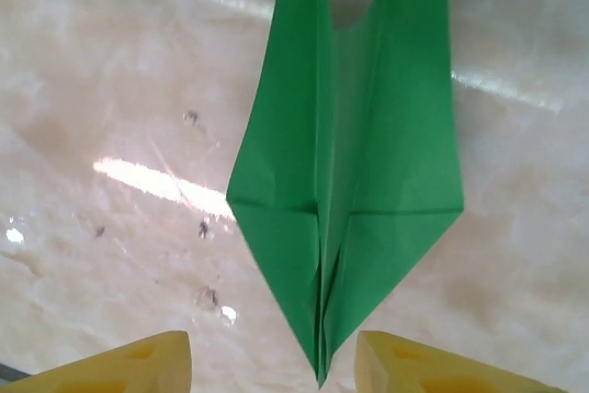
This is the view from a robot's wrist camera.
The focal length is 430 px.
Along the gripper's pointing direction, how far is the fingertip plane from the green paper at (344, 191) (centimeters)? 9.6 cm
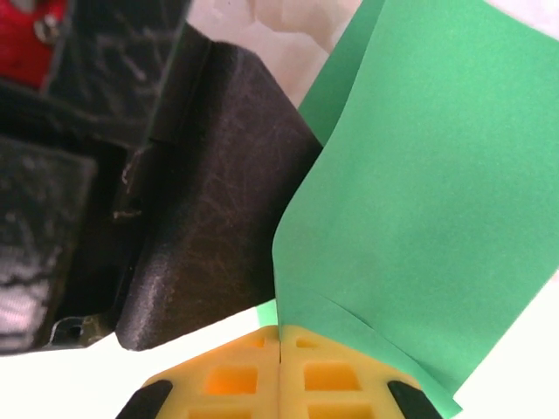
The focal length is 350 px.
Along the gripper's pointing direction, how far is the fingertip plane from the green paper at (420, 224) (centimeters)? 2.8 cm
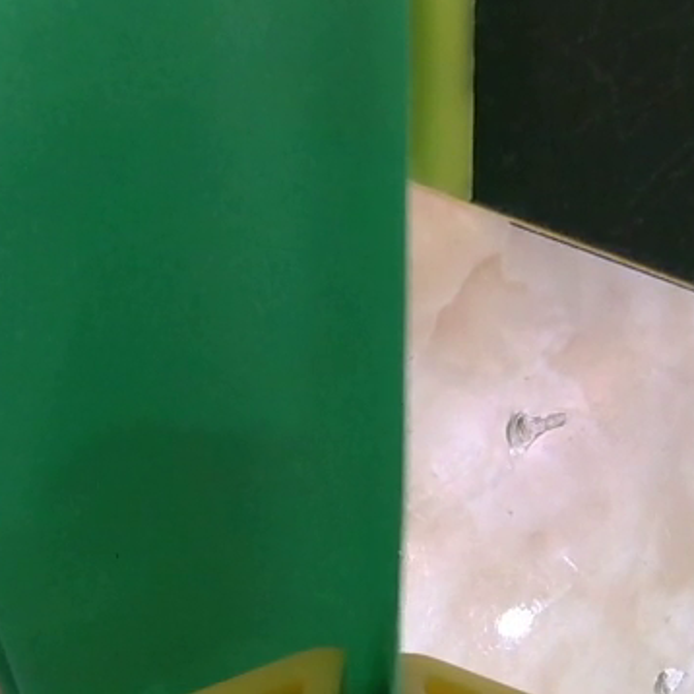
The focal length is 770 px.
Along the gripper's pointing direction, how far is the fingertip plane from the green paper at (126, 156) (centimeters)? 2.8 cm
